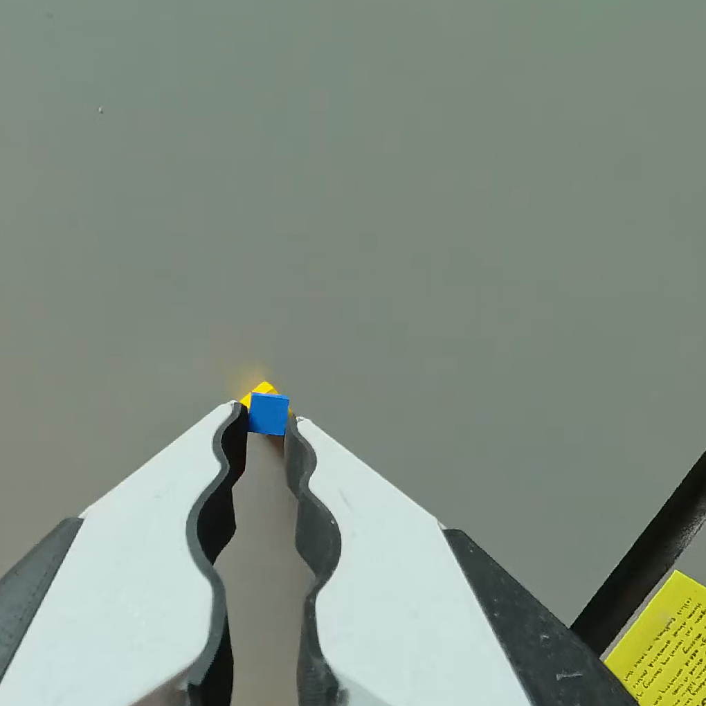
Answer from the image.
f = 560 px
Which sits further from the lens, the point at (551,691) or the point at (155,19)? point at (155,19)
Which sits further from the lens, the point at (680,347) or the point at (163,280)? point at (680,347)
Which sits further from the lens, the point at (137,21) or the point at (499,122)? point at (499,122)
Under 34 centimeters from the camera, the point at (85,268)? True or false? true
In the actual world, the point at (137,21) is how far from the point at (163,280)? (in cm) 5.8
